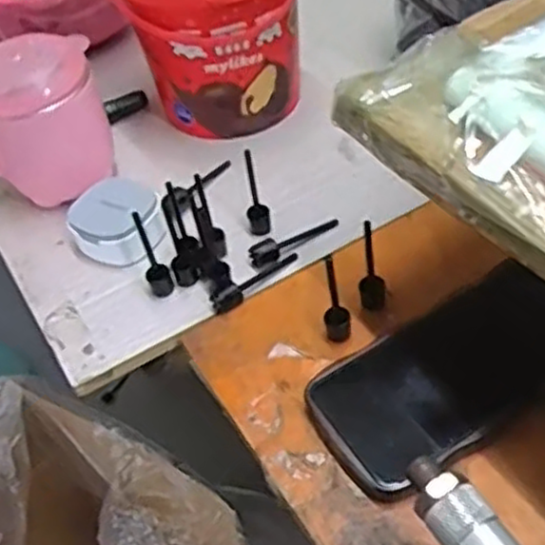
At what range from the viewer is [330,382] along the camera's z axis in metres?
0.39

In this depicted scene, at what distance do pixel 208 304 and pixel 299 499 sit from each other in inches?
5.53

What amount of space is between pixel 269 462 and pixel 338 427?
0.04 meters

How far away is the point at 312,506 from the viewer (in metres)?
0.36

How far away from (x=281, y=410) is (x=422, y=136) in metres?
0.16

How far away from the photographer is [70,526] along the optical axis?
92.3 cm

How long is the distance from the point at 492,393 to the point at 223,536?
352 mm

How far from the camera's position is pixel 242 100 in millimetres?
535

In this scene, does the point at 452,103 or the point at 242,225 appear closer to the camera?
the point at 452,103

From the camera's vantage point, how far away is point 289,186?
0.51m

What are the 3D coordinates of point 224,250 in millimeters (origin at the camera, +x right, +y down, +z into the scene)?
(-29, -13, 472)

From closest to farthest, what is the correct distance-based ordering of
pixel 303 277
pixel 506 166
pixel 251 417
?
pixel 506 166, pixel 251 417, pixel 303 277

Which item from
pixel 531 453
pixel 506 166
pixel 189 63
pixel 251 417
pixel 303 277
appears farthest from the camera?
pixel 189 63

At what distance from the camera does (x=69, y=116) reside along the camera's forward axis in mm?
481

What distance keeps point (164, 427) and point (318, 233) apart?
865mm

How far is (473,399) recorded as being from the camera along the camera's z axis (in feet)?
1.22

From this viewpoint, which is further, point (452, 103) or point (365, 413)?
point (365, 413)

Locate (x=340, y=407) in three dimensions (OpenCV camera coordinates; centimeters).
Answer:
(3.5, 6.9, 37.8)

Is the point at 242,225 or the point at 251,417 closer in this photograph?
the point at 251,417

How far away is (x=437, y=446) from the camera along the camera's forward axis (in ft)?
1.17

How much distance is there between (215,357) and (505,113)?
0.21 metres

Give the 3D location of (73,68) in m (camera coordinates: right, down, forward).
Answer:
(-0.121, -0.124, 0.479)

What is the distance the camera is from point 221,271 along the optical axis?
45.4 cm
